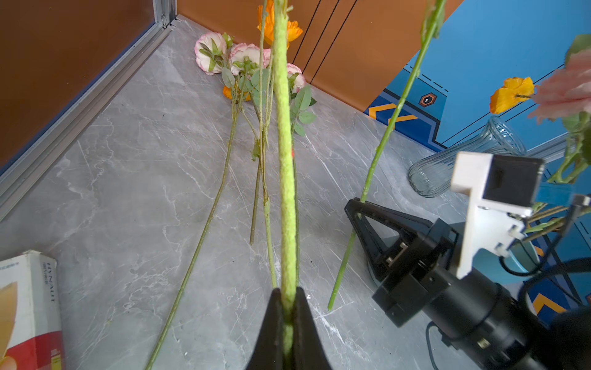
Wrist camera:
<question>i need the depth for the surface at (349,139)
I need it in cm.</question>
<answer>Estimated at 56.9 cm.</answer>
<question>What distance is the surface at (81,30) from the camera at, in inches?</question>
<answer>It's roughly 13.0 in from the lens.</answer>
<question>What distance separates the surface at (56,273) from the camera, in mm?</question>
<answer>About 234 mm from the camera.</answer>
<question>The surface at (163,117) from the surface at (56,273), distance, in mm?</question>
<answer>I'd say 252 mm.</answer>
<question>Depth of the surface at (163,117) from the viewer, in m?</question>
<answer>It's roughly 0.376 m from the lens.</answer>
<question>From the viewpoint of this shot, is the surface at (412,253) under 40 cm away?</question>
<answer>yep</answer>
